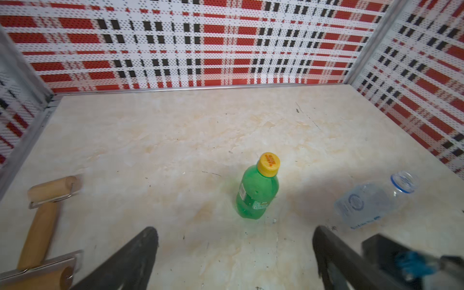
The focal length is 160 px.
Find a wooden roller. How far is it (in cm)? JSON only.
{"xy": [42, 226], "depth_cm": 26.0}
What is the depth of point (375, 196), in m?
0.269
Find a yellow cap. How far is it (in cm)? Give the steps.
Position in the image: (269, 164)
Opposite edges: (258, 160), (278, 169)
Size in the image = √((278 - 258)² + (169 - 160)²) = 22 px
Real size ≈ 2.8 cm
Depth = focal length · real size / size in the image = 160 · 2.8 / 22 = 20.4 cm
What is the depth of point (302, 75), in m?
0.744
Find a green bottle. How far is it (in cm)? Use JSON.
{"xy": [257, 193], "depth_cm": 24.8}
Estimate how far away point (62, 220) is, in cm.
28.8
